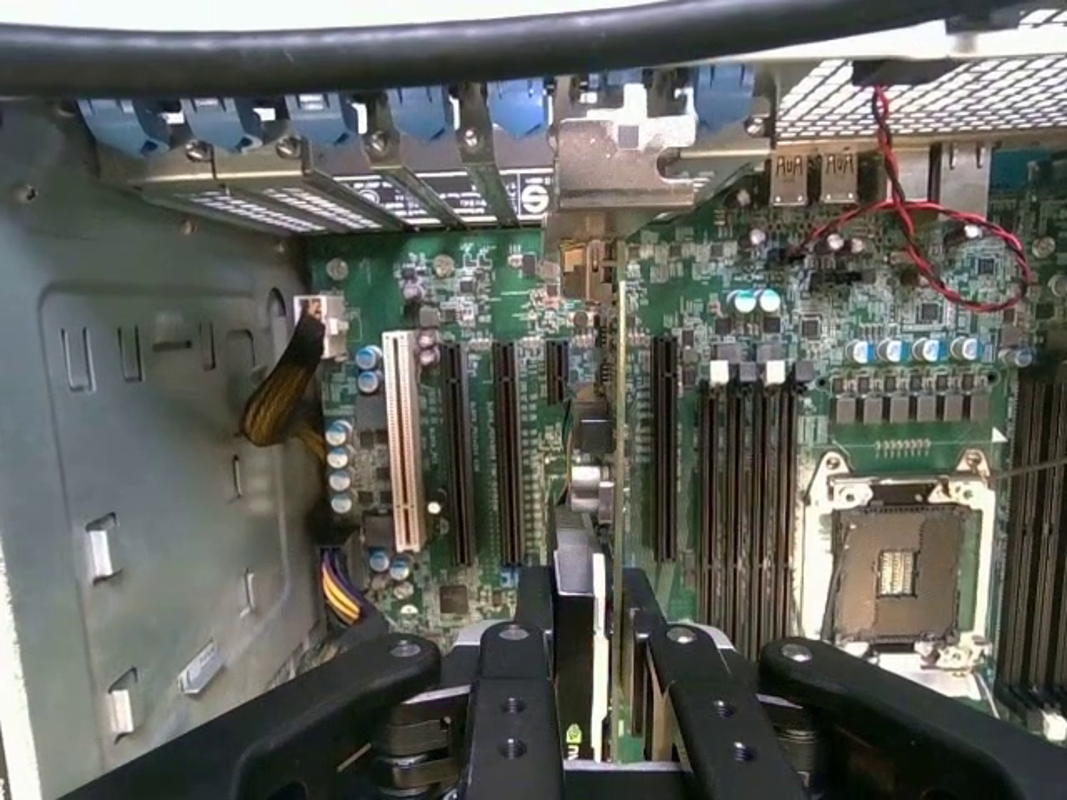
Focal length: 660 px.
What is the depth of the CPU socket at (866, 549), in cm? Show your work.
Actual size ≈ 7.9 cm
Opposite edges: (797, 549), (992, 549)
Size in pixels = 992 - 797 = 195 px
Depth = focal length × actual size / size in pixels = 660 × 7.9 / 195 = 26.7 cm
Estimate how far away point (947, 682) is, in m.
0.264
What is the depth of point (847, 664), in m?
0.099
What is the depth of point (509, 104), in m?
0.129
